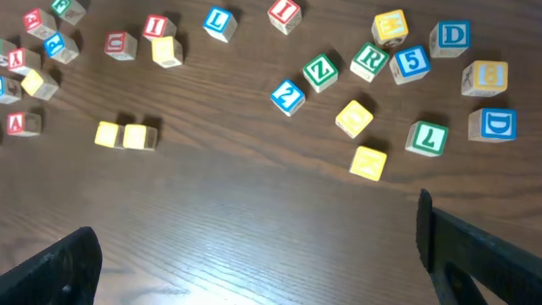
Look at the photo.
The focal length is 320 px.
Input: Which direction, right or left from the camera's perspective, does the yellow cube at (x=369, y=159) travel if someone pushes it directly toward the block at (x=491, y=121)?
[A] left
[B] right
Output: [B]
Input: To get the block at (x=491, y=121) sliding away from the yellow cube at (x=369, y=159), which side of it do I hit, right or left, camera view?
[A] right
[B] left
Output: [B]
